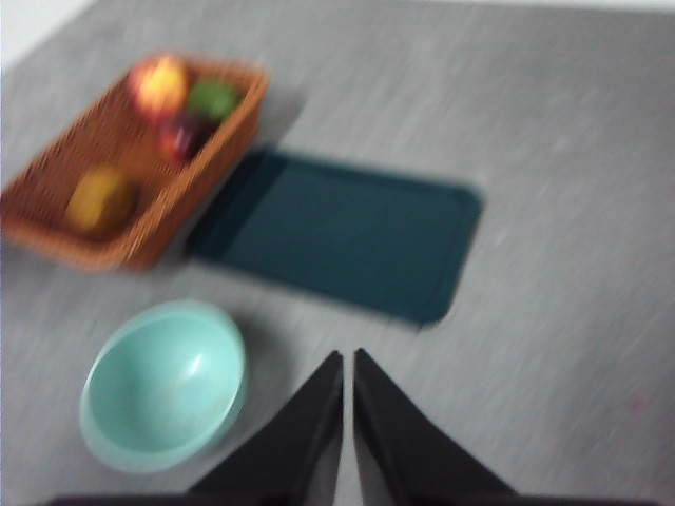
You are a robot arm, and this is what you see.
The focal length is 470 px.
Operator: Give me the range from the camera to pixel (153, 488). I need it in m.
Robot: 0.358
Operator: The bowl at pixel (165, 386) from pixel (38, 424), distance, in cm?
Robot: 11.2
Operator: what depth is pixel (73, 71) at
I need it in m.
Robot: 0.715
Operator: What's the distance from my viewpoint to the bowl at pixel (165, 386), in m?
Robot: 0.400
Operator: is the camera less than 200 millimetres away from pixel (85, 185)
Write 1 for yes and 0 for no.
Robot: 0
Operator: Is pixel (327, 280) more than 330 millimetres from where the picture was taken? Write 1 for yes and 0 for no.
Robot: 1
